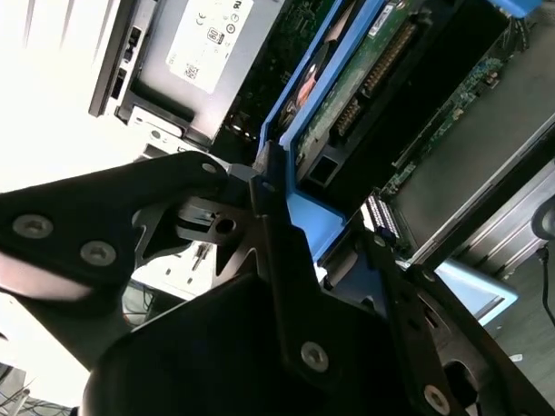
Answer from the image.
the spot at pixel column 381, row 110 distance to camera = 11.3 centimeters
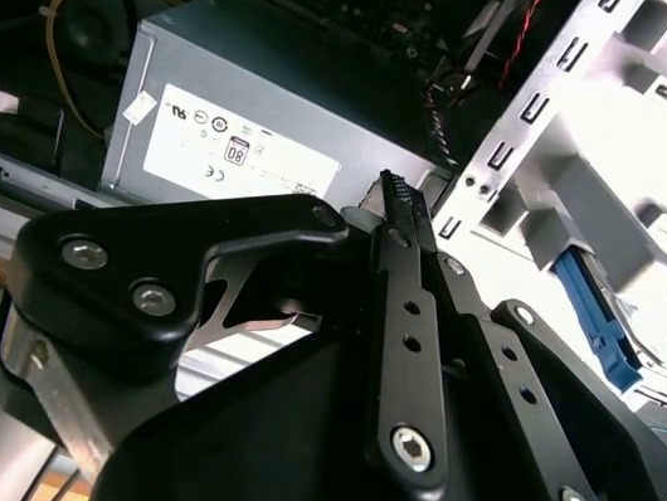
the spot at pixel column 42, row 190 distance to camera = 22.3 centimeters
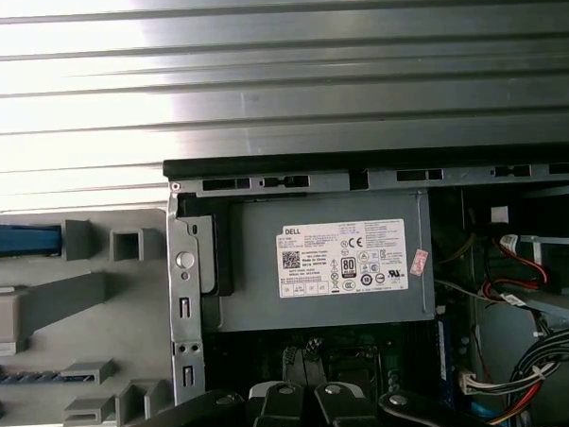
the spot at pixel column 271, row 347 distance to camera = 35.6 centimeters
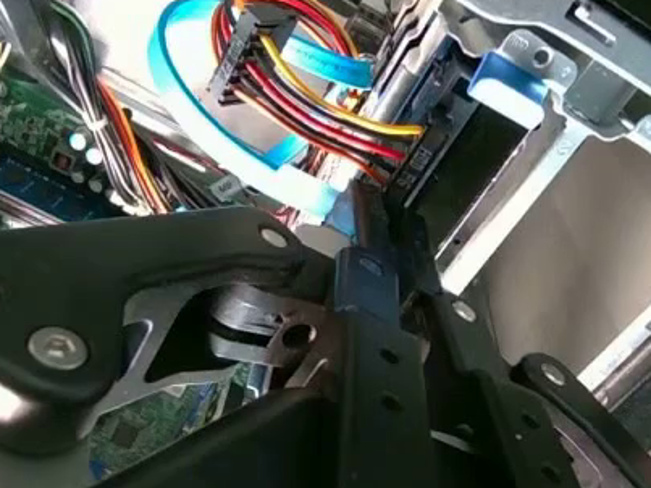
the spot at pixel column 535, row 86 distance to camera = 13.5 centimeters
